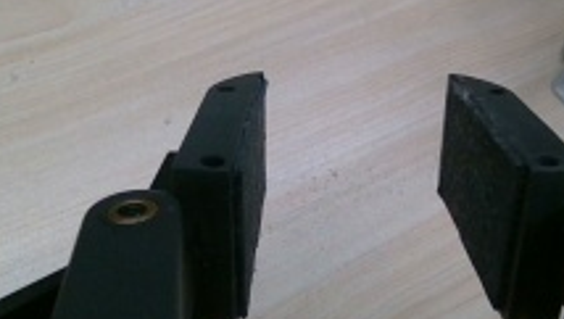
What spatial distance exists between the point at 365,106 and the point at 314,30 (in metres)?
0.040

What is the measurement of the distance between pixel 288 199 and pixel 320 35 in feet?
0.242

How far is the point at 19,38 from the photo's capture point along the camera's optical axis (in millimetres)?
202

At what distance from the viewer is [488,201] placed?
8.8 cm

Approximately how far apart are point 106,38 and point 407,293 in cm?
13.5

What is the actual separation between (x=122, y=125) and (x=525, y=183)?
0.141 m

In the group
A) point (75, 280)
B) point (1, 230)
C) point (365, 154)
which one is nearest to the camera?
point (75, 280)

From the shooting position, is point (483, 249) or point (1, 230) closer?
point (483, 249)

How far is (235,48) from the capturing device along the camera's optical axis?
0.211 meters

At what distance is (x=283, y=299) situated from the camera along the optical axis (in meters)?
0.163

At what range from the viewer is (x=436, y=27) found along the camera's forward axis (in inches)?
9.08

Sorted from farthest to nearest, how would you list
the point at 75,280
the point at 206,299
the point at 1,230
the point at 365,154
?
the point at 365,154, the point at 1,230, the point at 206,299, the point at 75,280

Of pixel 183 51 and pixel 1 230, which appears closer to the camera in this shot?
pixel 1 230

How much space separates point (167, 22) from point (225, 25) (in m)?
0.021

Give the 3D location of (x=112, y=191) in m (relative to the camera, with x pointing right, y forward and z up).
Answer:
(-0.050, 0.175, -0.009)

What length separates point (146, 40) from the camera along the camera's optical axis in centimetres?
20.8

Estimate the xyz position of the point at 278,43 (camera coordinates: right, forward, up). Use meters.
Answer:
(-0.001, 0.215, 0.044)

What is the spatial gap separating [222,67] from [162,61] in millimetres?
21

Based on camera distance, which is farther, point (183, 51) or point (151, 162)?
point (183, 51)

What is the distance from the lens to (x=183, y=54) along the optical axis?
8.15 inches

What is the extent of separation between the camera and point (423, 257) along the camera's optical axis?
6.87 inches

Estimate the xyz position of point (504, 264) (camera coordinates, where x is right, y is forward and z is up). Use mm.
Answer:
(33, 83, -15)

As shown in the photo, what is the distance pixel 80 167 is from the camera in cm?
17.8
